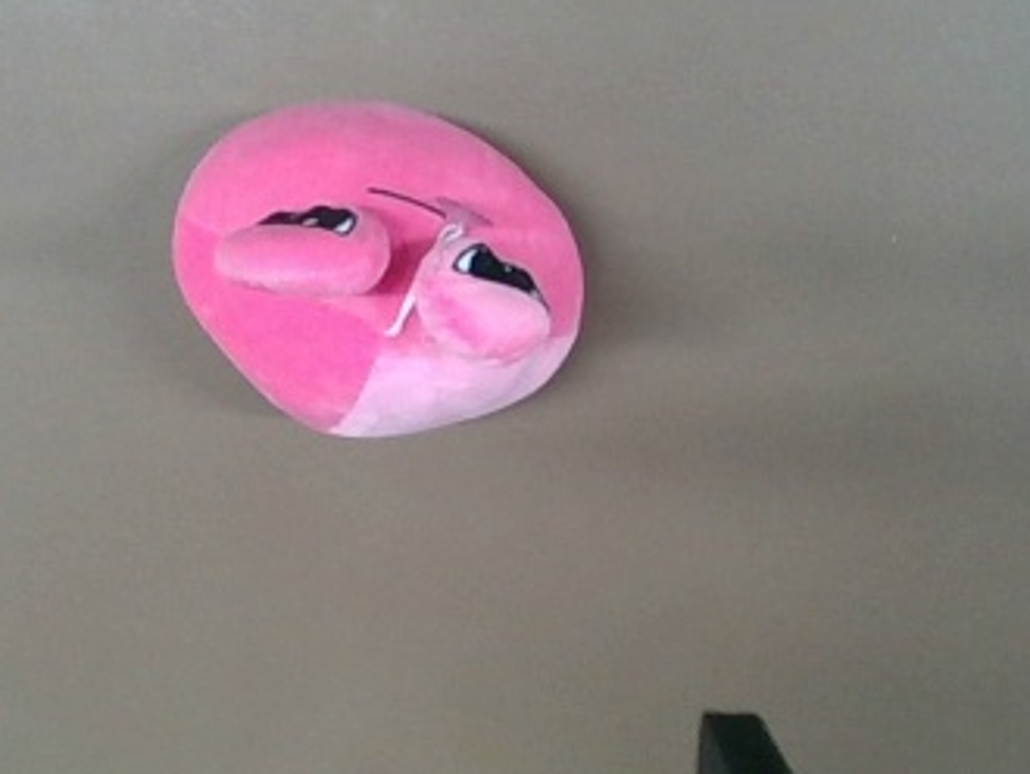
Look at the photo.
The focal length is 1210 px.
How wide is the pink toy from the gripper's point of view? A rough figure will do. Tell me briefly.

From the image, the width of the pink toy is estimated at 7 inches.

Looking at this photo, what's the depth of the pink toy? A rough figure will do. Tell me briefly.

From the lens, the pink toy is about 17 inches away.

